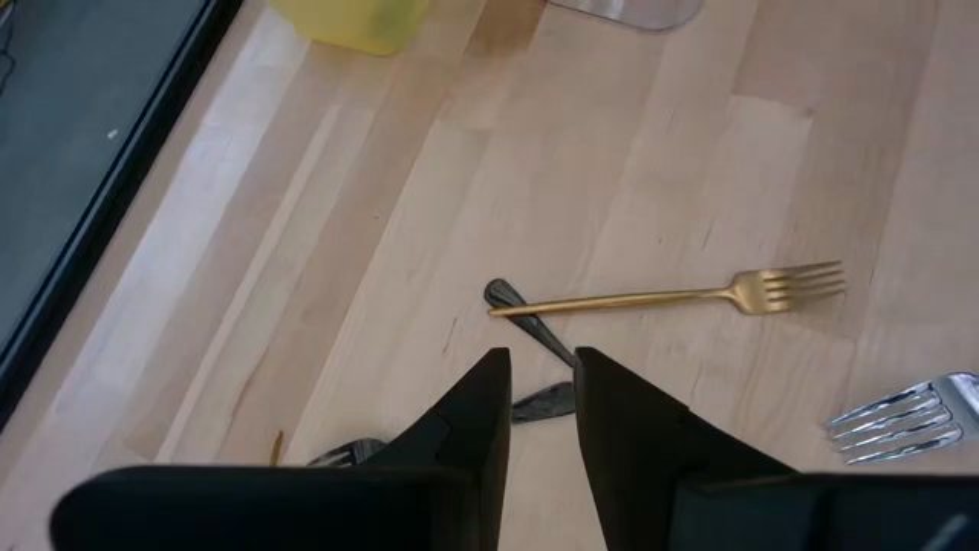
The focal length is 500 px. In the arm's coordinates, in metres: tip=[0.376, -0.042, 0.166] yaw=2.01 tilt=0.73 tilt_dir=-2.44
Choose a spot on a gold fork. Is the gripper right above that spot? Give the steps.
Gold fork: at (673, 296)
Going straight down, the gripper lands at: (586, 422)
Error right in the picture ≈ 0.052 m
Error up in the picture ≈ 0.066 m
Picture right, in the arm's axes = (cos(yaw), sin(yaw)) = (cos(2.01), sin(2.01)) = (-0.425, 0.905)
Picture up, in the arm's axes = (-sin(yaw), cos(yaw)) = (-0.905, -0.425)
Move = error right · picture right + error up · picture up = 0.052 · (-0.425, 0.905) + 0.066 · (-0.905, -0.425) = (-0.082, 0.019) m
New position = tip + move = (0.376, -0.042) + (-0.082, 0.019) = (0.294, -0.023) m
Distance to move = √((-0.082)² + 0.019²) = 0.084 m
Lined up (within 0.02 m)? 0.084 ≥ 0.02, so no
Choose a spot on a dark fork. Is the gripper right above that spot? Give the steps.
Dark fork: at (528, 325)
Going straight down, the gripper lands at: (586, 422)
Error right in the picture ≈ -0.031 m
Error up in the picture ≈ 0.057 m
Picture right, in the arm's axes = (cos(yaw), sin(yaw)) = (cos(2.01), sin(2.01)) = (-0.425, 0.905)
Picture up, in the arm's axes = (-sin(yaw), cos(yaw)) = (-0.905, -0.425)
Move = error right · picture right + error up · picture up = -0.031 · (-0.425, 0.905) + 0.057 · (-0.905, -0.425) = (-0.038, -0.052) m
New position = tip + move = (0.376, -0.042) + (-0.038, -0.052) = (0.338, -0.094) m
Distance to move = √((-0.038)² + (-0.052)²) = 0.064 m
Lined up (within 0.02 m)? 0.064 ≥ 0.02, so no
